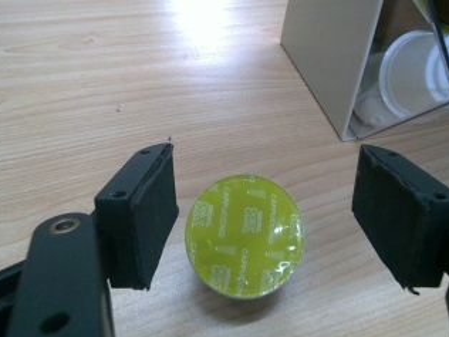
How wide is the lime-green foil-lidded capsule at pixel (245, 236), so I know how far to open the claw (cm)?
5.3 cm
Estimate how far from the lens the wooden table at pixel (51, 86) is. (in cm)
22.6 cm
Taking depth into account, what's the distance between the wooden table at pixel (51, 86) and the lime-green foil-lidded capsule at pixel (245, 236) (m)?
0.193 m
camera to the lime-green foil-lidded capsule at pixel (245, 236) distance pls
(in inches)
5.3 in
